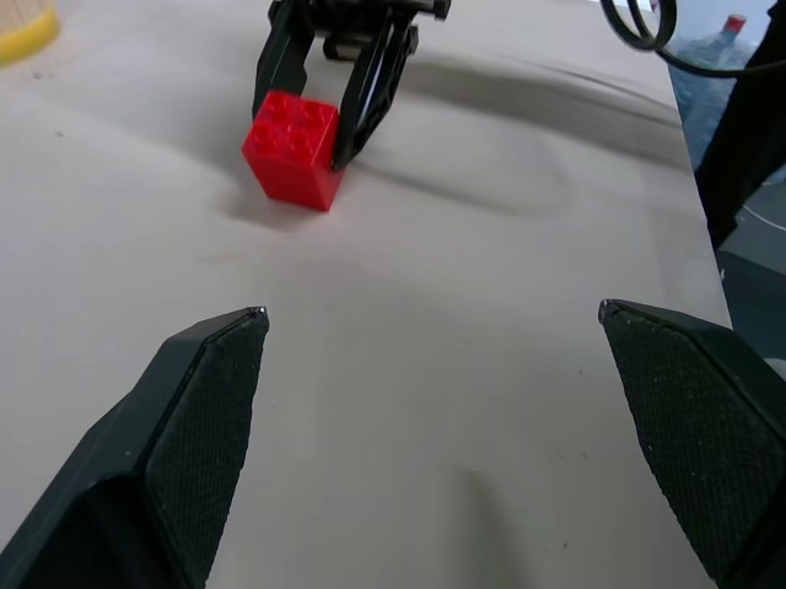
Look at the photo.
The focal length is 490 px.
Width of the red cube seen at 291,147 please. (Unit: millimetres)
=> Probably around 36 mm.
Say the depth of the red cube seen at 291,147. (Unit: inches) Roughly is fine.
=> Approximately 8 in.
